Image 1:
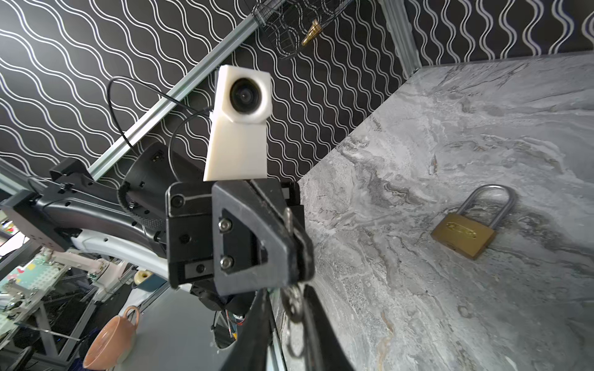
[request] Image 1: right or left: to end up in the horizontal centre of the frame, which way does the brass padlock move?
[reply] left
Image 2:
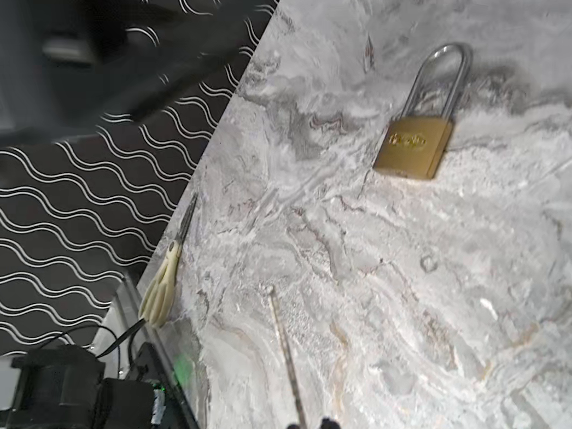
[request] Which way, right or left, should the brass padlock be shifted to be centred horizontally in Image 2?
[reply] left
